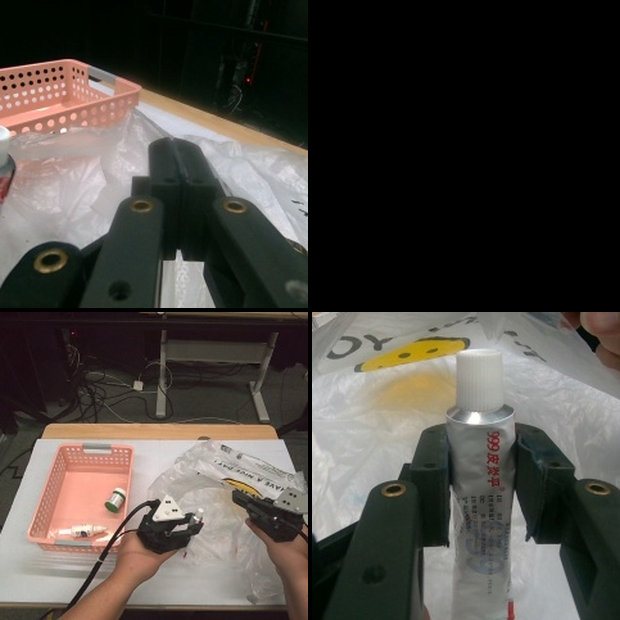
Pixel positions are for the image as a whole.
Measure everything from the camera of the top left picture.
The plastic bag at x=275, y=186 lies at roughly 308 millimetres from the camera.
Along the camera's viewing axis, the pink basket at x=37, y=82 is 500 millimetres out.
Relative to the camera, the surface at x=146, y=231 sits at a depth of 62 millimetres.
